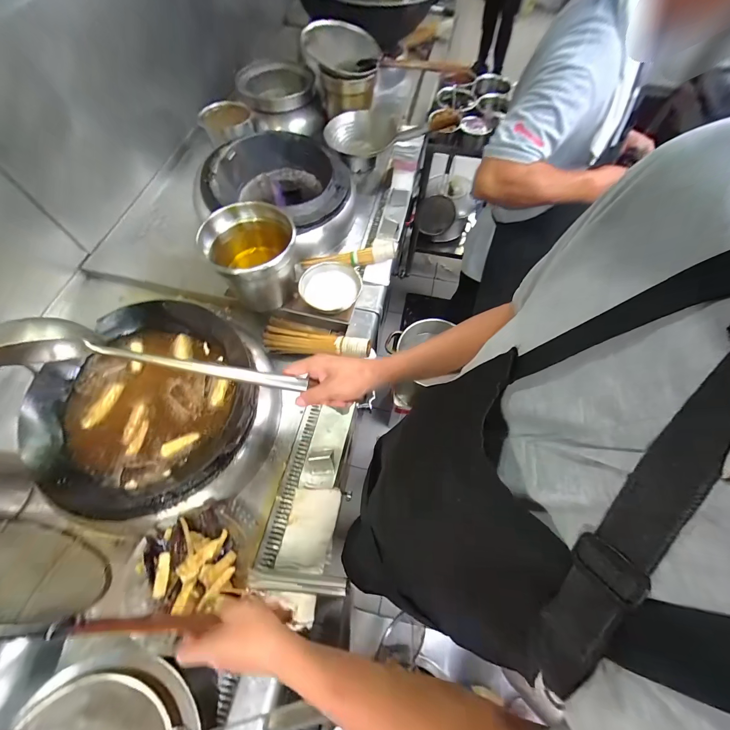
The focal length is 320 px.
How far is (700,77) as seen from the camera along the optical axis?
4.764ft

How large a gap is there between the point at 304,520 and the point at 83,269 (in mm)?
1065

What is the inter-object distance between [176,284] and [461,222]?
54.77 inches

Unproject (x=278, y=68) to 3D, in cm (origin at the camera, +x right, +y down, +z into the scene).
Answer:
(-34.4, -118.4, 126.5)

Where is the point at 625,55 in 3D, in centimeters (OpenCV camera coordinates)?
(46.1, -54.7, 56.1)

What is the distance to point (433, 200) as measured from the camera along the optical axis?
1.45 m

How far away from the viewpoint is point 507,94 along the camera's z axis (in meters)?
1.30

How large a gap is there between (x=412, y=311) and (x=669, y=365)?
5.816 feet

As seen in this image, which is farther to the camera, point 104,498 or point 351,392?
point 104,498

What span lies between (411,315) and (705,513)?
1799mm

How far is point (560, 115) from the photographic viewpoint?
587mm

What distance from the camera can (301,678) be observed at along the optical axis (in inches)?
13.53

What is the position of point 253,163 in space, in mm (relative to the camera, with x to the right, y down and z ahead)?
(-411, -739, 1164)

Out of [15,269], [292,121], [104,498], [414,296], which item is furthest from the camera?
[414,296]

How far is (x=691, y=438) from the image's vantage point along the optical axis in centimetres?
14.1

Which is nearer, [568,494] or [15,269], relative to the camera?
[568,494]

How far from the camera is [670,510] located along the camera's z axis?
14.2 cm

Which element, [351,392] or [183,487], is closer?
[351,392]

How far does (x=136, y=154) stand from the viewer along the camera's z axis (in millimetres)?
1036

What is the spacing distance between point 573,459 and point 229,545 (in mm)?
718

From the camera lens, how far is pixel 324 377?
453 millimetres

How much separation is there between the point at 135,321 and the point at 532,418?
0.83 m

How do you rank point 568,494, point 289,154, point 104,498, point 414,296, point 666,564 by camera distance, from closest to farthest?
point 666,564 → point 568,494 → point 104,498 → point 289,154 → point 414,296
